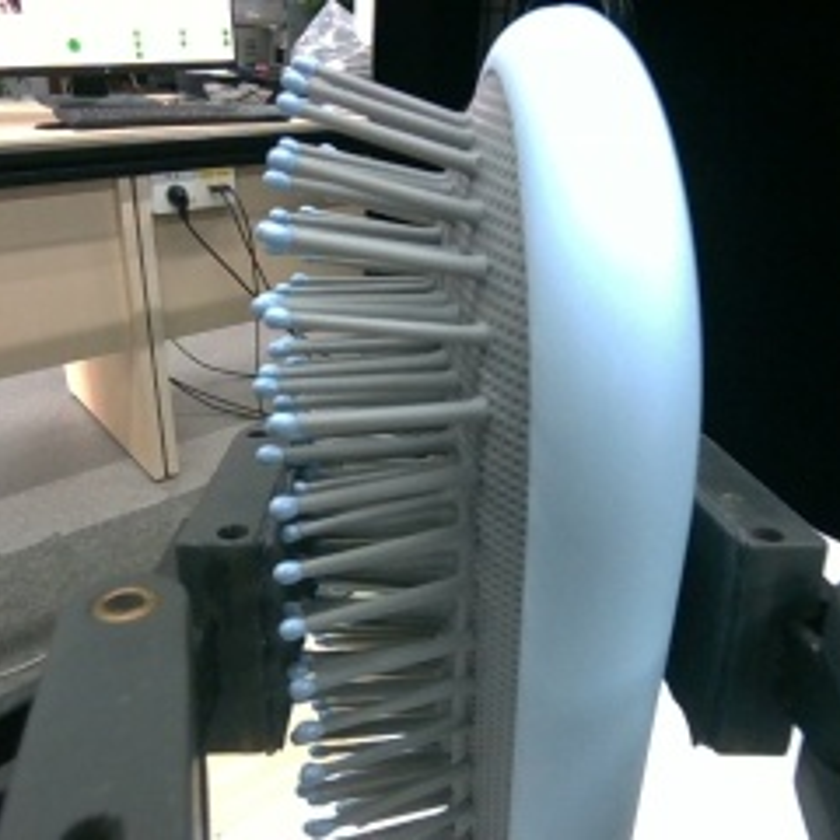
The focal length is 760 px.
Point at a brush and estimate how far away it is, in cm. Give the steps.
Pixel: (477, 383)
Endpoints: (269, 436), (699, 418)
Span in the image = sqrt((699 - 269)^2 + (436 - 418)^2) = 430 px
Actual span ≈ 4.6 cm
Depth = focal length * actual span / span in the image = 760 * 4.6 / 430 = 8.1 cm
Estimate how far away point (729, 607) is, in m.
0.078
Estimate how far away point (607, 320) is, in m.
0.065
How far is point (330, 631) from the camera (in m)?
0.086
